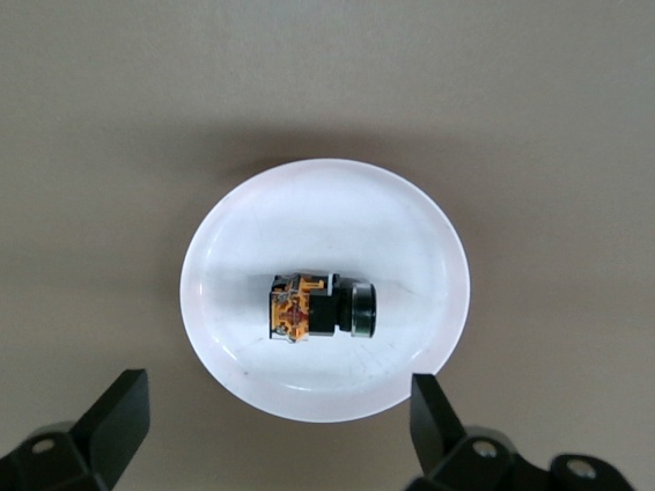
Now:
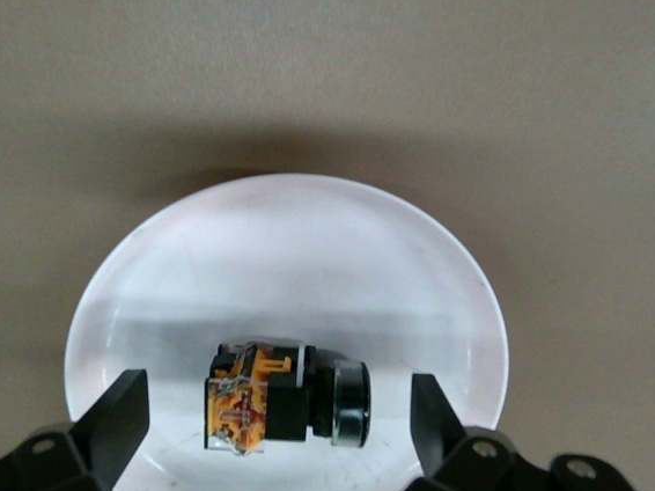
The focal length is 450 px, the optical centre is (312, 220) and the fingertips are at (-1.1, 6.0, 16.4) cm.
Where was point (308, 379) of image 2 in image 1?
[335, 291]
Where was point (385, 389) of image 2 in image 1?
[389, 305]
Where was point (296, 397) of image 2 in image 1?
[327, 302]
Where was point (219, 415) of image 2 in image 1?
[278, 316]
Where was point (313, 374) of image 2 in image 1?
[338, 288]
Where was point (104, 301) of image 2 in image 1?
[202, 247]
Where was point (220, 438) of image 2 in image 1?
[279, 332]
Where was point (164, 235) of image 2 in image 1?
[238, 203]
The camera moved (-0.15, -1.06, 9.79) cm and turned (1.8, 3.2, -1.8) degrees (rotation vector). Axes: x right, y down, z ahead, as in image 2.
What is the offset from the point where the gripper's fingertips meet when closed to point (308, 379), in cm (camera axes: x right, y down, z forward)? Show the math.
In image 1: (335, 291)
Lens distortion: small
Without the rotation = (335, 291) rotated by (-1.8, -3.2, 1.8) degrees = (307, 306)
Shift in y = 306 - 379 = -73 px
Pixels from centre = 306 - 220 = 86 px
Depth = (focal length * move down - pixels from centre * move ahead) / shift = (450 * (-1.06) - 86 * 9.79) / (-73) = (-477 - 841.94) / (-73) = -1318.94 / (-73) = 18.1 cm
Right of the camera = (x - centre x) * depth / focal length = (308 - 312) * 18.1 / 450 = -0.2 cm
Down from the camera = (y - centre y) * depth / focal length = (379 - 220) * 18.1 / 450 = 6.4 cm
Offset = (right, down, depth) - fingertips = (-0.2, 6.4, 18.1) - (-1.1, 6.0, 16.4) = (0.9, 0.4, 1.7) cm
Would closing now pinch that exact spot? no
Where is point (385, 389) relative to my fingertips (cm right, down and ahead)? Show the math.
In image 1: (389, 305)
Lens distortion: small
Without the rotation = (389, 305) rotated by (-1.8, -3.2, 1.8) degrees = (361, 321)
Shift in y = 321 - 389 = -68 px
Pixels from centre = 321 - 220 = 101 px
Depth = (focal length * move down - pixels from centre * move ahead) / shift = (450 * (-1.06) - 101 * 9.79) / (-68) = (-477 - 988.79) / (-68) = -1465.79 / (-68) = 21.6 cm
Right of the camera = (x - centre x) * depth / focal length = (385 - 312) * 21.6 / 450 = 3.5 cm
Down from the camera = (y - centre y) * depth / focal length = (389 - 220) * 21.6 / 450 = 8.1 cm
Offset = (right, down, depth) - fingertips = (3.5, 8.1, 21.6) - (-1.1, 6.0, 16.4) = (4.6, 2.1, 5.2) cm
Would closing now pinch that exact spot? no
